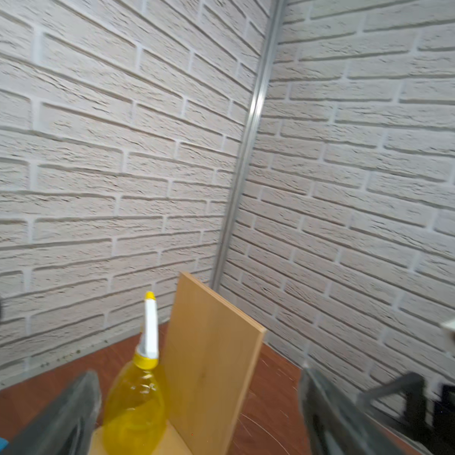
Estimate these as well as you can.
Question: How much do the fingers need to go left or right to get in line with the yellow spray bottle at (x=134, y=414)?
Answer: It's 8.5 centimeters to the left.

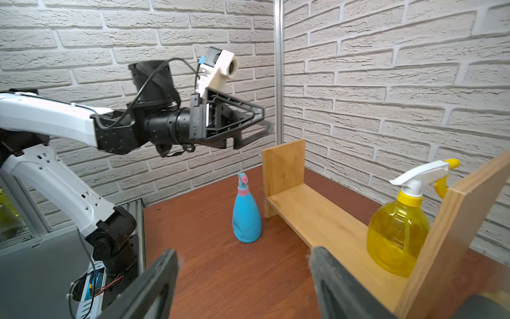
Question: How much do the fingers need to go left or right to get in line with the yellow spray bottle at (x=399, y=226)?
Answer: It's 26.2 centimeters to the right.

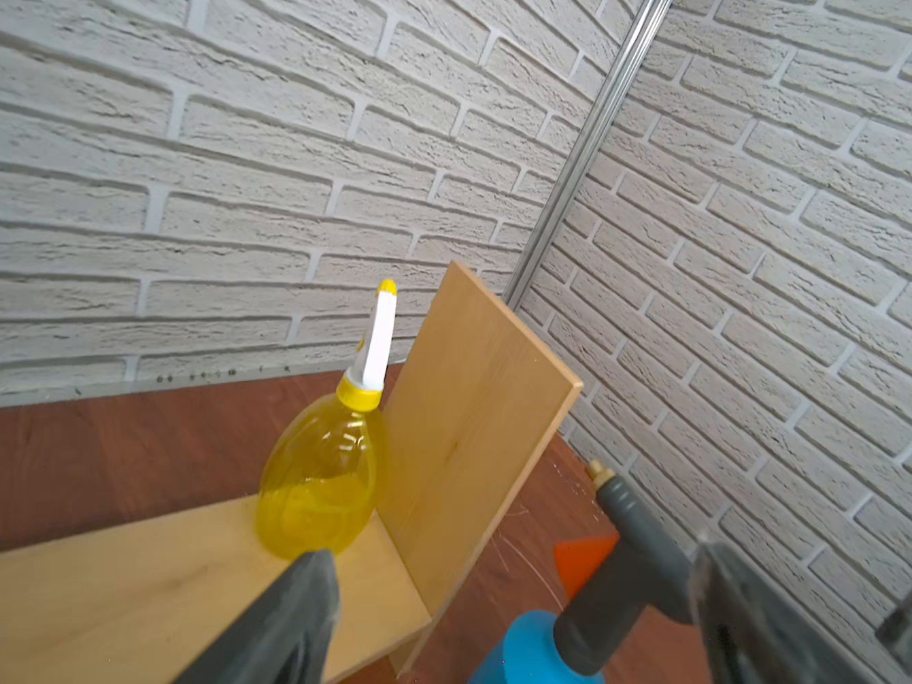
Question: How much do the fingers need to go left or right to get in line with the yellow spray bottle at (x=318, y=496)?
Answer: It's 14.4 centimeters to the left.

